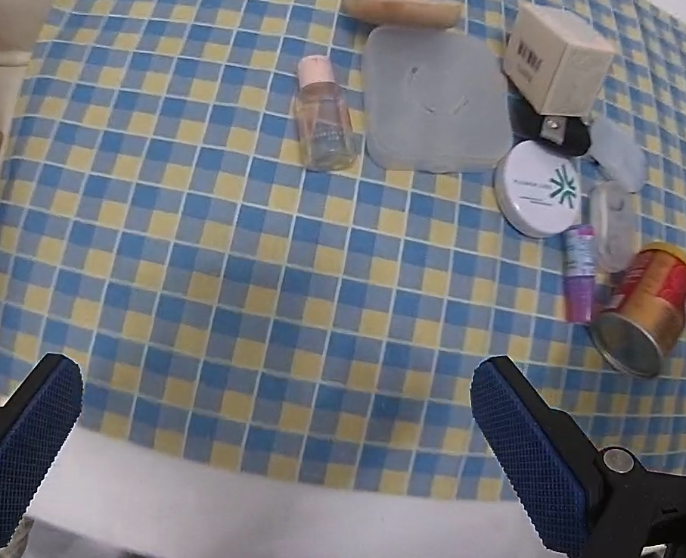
Estimate the real-world distance between the wooden stick at x=402, y=9 and the grey square lid at x=433, y=110.

6.6 centimeters

Range to the grey square lid at x=433, y=110?

25.2 centimeters

Is the beige box at x=557, y=68 nearer than 10 centimeters to the camera or not? Yes or no?

No

For this image, determine the depth of the wooden stick at x=402, y=9.

24.6 centimeters

Range to the checked tablecloth at x=203, y=246?

23.4 centimeters

